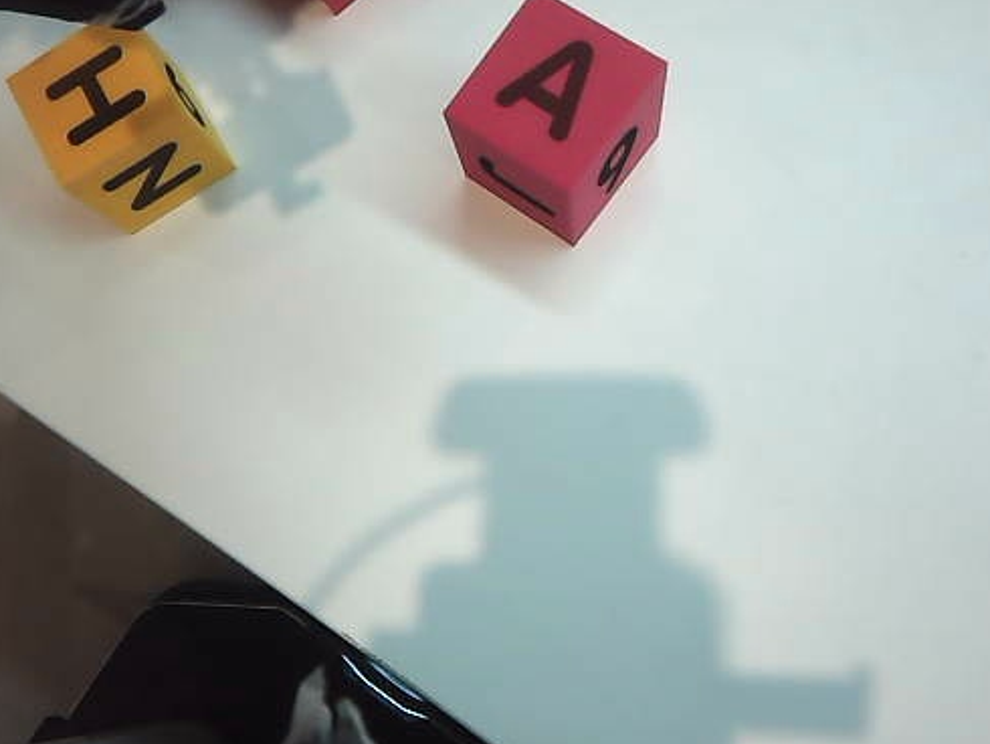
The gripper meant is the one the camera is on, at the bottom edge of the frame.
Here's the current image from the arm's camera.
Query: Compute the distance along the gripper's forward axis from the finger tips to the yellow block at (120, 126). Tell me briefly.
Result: About 0.248 metres, forward only.
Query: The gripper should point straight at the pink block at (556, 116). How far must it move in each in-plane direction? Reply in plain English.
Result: Needs 0.047 metres to the right and 0.002 metres up to point at the pink block at (556, 116).
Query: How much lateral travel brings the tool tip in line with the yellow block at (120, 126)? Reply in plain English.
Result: 0.098 metres to the left to line up with the yellow block at (120, 126).
